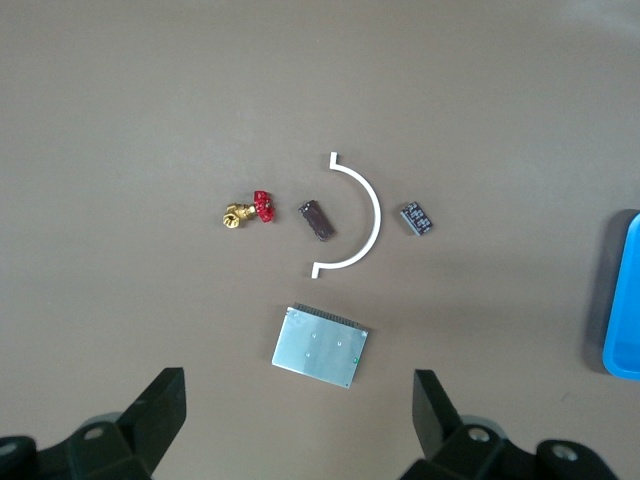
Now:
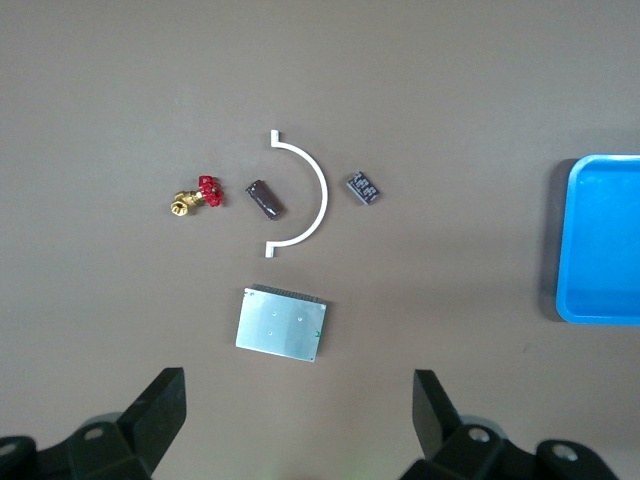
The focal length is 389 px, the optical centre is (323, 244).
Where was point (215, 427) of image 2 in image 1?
[240, 443]
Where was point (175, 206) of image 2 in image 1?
[227, 218]
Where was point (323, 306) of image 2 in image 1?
[364, 333]
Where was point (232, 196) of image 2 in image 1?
[283, 213]
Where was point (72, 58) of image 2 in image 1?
[143, 64]
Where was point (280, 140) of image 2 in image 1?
[338, 163]
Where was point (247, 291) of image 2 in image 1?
[289, 310]
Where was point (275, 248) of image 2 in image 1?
[321, 269]
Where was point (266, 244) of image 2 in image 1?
[313, 265]
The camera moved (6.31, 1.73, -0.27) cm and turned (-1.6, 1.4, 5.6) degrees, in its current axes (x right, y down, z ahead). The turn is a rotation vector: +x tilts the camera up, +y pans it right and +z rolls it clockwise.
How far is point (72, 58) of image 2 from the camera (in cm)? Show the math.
In image 1: (143, 64)
Lens distortion: small
Without the rotation = (143, 64) rotated by (1.6, -1.4, -5.6) degrees = (111, 68)
Parallax in x = 111 - 72 = 39 px
Pixels from centre = 111 - 323 = -212 px
Depth = (focal length · move right - pixels from centre · move ahead) / parallax = (389 · 6.31 - (-212) · (-0.27)) / 39 = (2454.59 - 57.24) / 39 = 2397.35 / 39 = 61.5 cm
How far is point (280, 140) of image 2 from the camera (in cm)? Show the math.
In image 1: (338, 163)
Lens distortion: small
Without the rotation = (338, 163) rotated by (1.6, -1.4, -5.6) degrees = (320, 151)
Parallax in x = 320 - 280 = 40 px
Pixels from centre = 320 - 323 = -3 px
Depth = (focal length · move right - pixels from centre · move ahead) / parallax = (389 · 6.31 - (-3) · (-0.27)) / 40 = (2454.59 - 0.81) / 40 = 2453.78 / 40 = 61.3 cm
